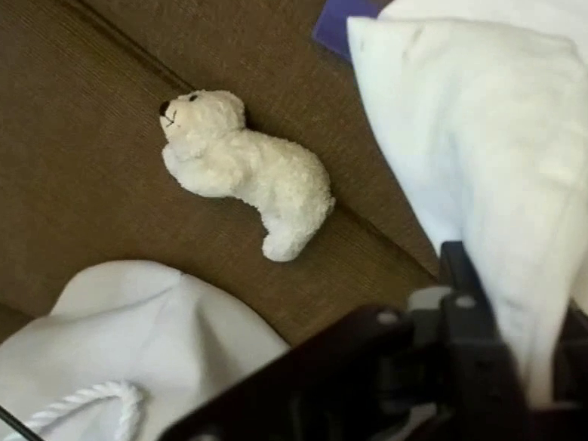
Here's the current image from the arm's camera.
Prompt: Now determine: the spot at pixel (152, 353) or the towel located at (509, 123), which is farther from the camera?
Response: The spot at pixel (152, 353).

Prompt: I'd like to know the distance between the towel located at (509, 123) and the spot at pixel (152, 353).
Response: 500 millimeters.

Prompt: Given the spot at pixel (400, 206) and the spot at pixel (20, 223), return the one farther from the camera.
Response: The spot at pixel (20, 223).

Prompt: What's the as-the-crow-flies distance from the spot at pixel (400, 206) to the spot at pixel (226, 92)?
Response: 192 millimeters.

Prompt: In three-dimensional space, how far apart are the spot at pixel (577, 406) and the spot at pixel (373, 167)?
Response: 426 millimeters.

